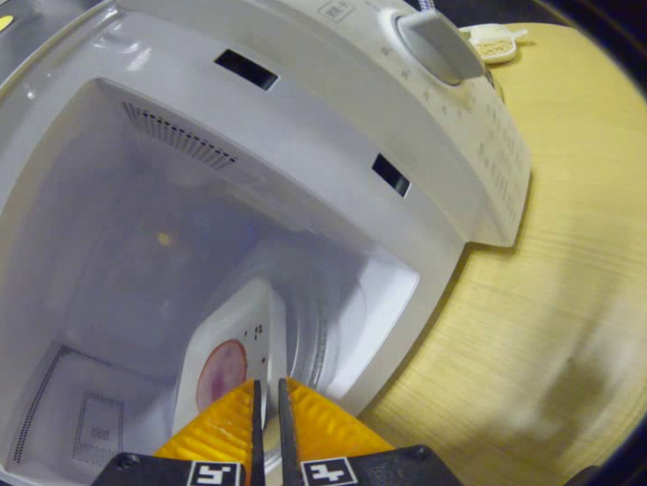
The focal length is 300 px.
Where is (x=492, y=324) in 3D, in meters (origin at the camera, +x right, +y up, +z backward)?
(0.107, -0.051, -0.148)

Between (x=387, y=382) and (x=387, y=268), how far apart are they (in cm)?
8.9

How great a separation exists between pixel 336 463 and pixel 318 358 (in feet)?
0.35

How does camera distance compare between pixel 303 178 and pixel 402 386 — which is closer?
pixel 303 178

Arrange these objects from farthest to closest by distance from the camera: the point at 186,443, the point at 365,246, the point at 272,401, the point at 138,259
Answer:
the point at 138,259 > the point at 365,246 > the point at 272,401 > the point at 186,443

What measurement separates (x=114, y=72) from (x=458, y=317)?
0.738ft

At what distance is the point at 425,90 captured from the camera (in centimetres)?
9.7

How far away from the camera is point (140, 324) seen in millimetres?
313

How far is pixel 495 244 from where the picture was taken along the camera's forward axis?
0.544 feet

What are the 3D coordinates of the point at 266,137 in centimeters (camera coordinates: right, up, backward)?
(-1.9, 4.4, -9.9)

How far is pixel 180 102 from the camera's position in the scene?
0.263ft

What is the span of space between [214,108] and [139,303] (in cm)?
33.5

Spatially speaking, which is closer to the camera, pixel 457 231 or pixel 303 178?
pixel 303 178

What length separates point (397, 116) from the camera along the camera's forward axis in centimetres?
10.5

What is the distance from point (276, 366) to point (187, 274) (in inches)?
10.15

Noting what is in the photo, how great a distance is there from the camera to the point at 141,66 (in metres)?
0.07

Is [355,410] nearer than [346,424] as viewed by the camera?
No

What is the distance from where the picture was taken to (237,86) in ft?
0.29

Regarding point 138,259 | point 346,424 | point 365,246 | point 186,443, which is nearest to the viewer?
point 186,443

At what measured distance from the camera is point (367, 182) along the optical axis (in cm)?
12.5

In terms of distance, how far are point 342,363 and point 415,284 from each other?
0.07m

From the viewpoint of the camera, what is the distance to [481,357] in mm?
142

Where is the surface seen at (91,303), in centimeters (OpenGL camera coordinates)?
(-29.2, -8.3, -27.2)
